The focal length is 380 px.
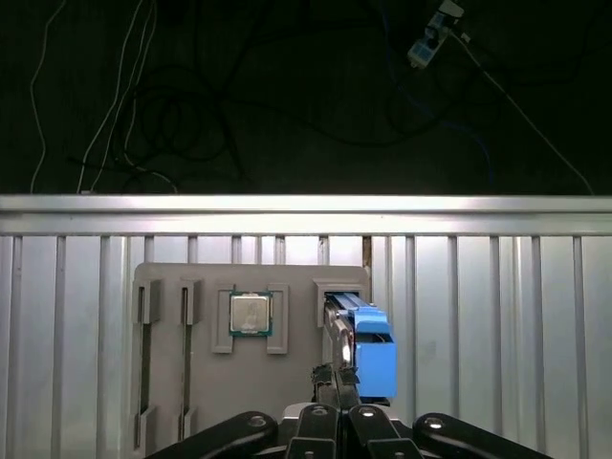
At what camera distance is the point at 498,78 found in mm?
1215

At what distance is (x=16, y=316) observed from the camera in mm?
335

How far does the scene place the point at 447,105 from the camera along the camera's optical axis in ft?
3.952

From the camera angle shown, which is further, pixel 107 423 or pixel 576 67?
pixel 576 67

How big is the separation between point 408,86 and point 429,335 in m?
1.047

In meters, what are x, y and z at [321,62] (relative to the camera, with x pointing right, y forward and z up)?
(0.050, 1.194, 0.543)

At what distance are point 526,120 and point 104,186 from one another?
4.473 ft

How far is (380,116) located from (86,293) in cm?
105.1

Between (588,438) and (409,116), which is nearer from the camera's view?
(588,438)

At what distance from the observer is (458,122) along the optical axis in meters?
1.204

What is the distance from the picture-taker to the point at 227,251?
34.4 centimetres

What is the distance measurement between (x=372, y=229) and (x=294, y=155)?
2.871 feet

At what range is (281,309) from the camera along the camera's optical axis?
12.89 inches

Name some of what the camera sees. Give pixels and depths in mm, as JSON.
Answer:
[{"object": "disk", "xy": [356, 337], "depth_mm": 188}, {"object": "light-blue rail", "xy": [375, 356], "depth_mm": 185}, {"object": "grey fixture plate", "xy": [287, 382], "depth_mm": 333}, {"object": "processor chip", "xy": [250, 313], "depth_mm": 322}]

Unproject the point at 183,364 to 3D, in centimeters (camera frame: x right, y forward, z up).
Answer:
(-10.5, 32.2, -11.2)

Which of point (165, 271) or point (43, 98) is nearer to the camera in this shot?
point (165, 271)

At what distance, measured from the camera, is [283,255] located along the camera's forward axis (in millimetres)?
346

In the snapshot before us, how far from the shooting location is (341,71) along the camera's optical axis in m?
1.195
